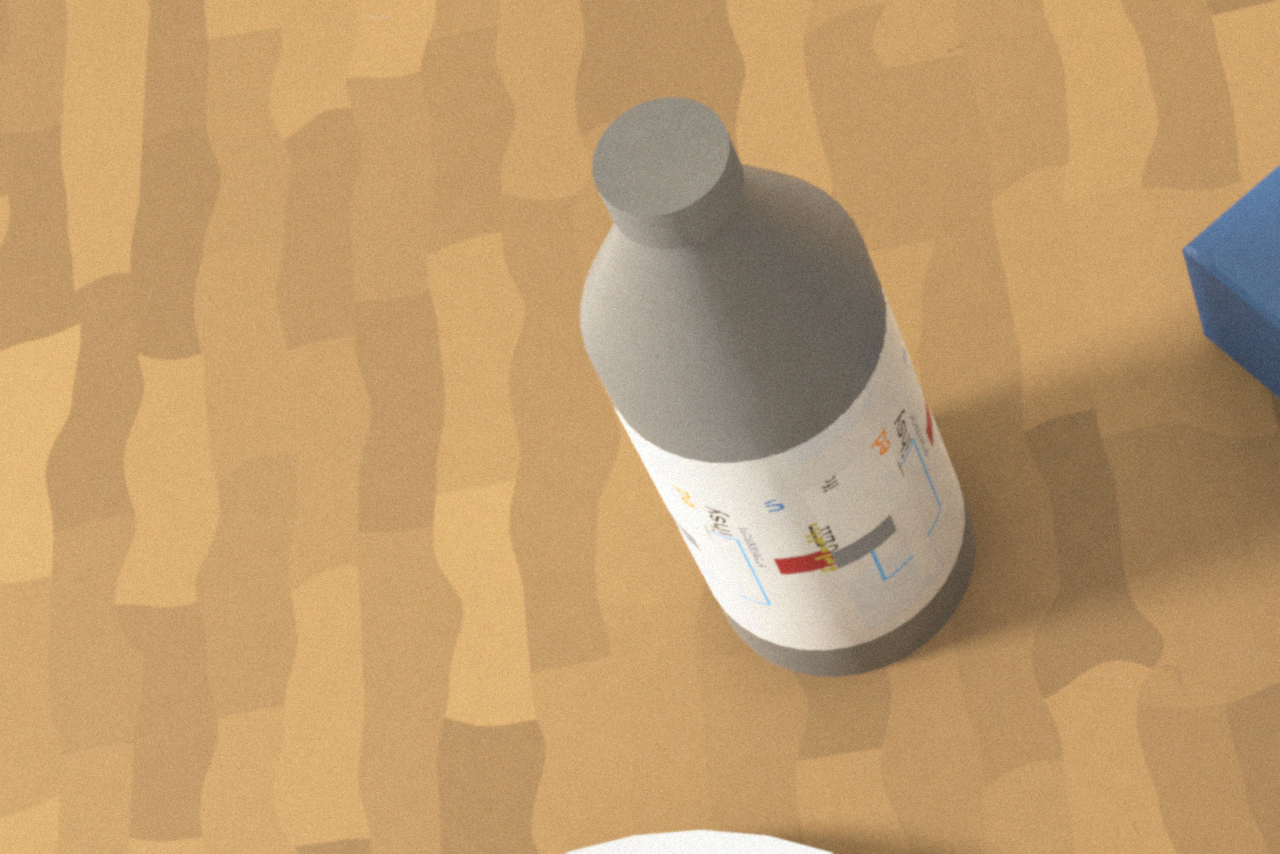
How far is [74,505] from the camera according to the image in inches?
39.62

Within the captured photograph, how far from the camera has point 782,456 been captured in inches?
32.61

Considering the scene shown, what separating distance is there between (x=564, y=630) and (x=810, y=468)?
0.432ft

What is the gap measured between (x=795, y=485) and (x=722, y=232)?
74 millimetres

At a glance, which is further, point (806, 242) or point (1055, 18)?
point (1055, 18)

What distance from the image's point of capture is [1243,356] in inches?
36.39

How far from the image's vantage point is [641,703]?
3.051 feet

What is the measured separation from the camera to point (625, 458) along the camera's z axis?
3.174ft

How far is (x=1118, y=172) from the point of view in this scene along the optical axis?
0.972m

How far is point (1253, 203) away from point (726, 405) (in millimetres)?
167

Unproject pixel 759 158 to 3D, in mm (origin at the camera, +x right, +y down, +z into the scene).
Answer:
(32, -72, 1004)

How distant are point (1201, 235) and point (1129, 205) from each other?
0.209 feet

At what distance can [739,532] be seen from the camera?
859 millimetres

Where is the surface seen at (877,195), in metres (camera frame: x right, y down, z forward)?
(0.063, -0.061, 0.988)

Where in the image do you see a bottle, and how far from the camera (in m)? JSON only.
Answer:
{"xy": [771, 398], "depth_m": 0.811}

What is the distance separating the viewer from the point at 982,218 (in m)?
0.976

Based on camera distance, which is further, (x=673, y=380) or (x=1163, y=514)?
(x=1163, y=514)

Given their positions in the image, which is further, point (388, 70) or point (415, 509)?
point (388, 70)
